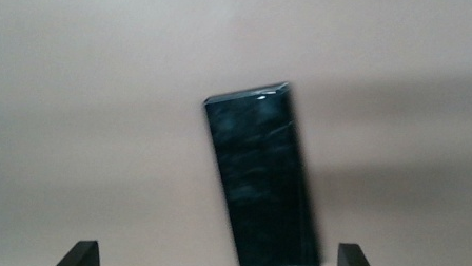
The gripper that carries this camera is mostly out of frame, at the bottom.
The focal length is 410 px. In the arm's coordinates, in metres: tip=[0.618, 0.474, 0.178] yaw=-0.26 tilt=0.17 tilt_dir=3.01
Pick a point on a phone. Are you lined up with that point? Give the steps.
Phone: pixel (252, 124)
Where the gripper would land: (269, 148)
Gap right in the picture ≈ -0.014 m
Gap up in the picture ≈ 0.020 m
Picture right, in the arm's axes = (cos(yaw), sin(yaw)) = (cos(-0.26), sin(-0.26)) = (0.966, -0.257)
Picture up, in the arm's axes = (-sin(yaw), cos(yaw)) = (0.257, 0.966)
Move = gap right × picture right + gap up × picture up = -0.014 × (0.966, -0.257) + 0.020 × (0.257, 0.966) = (-0.008, 0.023) m
New position = tip + move = (0.618, 0.474) + (-0.008, 0.023) = (0.610, 0.497) m
Distance to move = √((-0.008)² + 0.023²) = 0.024 m
Lined up (within 0.02 m)? 0.024 ≥ 0.02, so no
